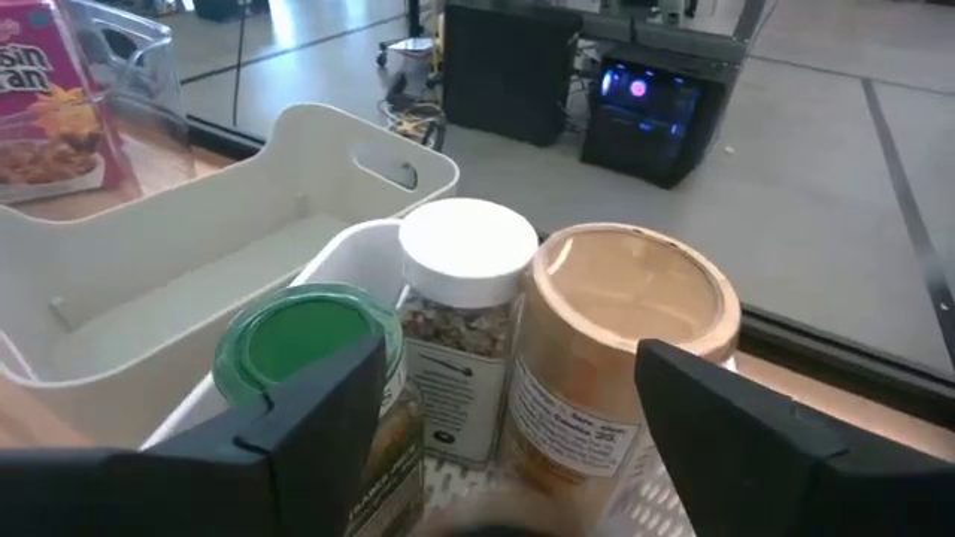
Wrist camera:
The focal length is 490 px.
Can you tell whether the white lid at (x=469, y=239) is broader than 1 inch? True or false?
true
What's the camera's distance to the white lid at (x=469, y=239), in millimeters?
Depth: 155 millimeters.
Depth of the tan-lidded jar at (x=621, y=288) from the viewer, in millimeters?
It's 136 millimeters away.
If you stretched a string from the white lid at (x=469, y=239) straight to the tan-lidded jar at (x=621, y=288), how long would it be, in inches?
Somewhere around 1.9 inches.
